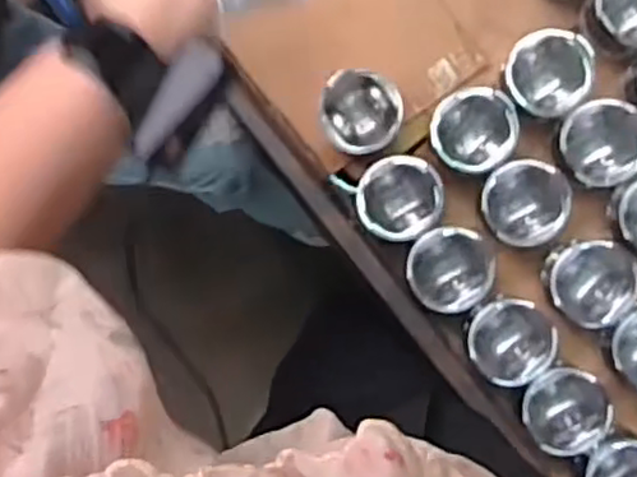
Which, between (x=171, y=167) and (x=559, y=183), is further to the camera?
(x=559, y=183)

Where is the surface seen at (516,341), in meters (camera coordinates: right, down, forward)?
(0.198, 0.103, 0.851)

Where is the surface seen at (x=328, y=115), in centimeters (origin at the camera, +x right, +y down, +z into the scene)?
(1.0, -12.2, 82.4)

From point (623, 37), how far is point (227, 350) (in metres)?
0.898

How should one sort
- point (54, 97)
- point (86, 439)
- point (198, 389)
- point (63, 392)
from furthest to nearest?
point (198, 389) > point (54, 97) > point (63, 392) > point (86, 439)

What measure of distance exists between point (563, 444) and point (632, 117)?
1.042 ft

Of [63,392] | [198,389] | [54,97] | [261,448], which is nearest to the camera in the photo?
[63,392]

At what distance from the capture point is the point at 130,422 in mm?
290

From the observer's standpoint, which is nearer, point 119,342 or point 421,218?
point 119,342

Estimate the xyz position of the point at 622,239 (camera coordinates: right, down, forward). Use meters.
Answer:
(0.289, 0.000, 0.807)

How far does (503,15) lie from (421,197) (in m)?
0.217

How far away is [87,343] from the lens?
32.6 cm

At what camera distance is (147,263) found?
137.0 cm

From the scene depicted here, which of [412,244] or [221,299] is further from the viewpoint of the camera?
[221,299]

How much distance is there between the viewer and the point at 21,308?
0.343 m

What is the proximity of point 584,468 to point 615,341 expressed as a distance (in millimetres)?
130

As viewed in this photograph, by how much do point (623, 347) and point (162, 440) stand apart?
2.027 feet

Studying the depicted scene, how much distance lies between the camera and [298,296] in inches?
59.80

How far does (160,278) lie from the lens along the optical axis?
4.582ft

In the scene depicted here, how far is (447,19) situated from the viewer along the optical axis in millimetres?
901

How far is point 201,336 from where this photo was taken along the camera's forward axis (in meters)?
1.458

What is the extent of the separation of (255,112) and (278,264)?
0.706 meters

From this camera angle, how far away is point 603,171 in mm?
812
